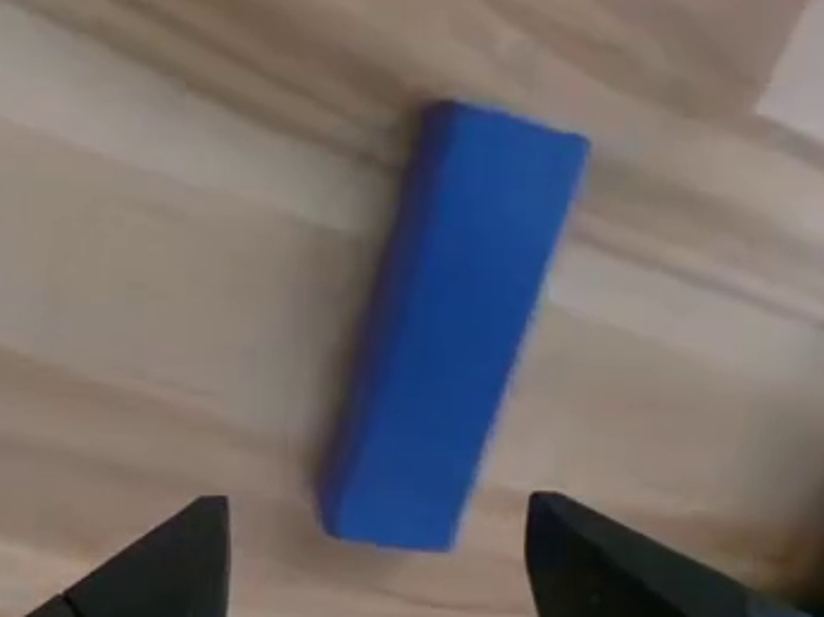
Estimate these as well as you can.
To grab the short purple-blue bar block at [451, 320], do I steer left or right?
Right.

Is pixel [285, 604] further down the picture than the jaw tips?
Yes.

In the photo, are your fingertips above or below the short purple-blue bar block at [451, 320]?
Below.

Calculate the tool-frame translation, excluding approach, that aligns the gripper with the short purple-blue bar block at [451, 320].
Right 0.5 inches; up 0.8 inches.

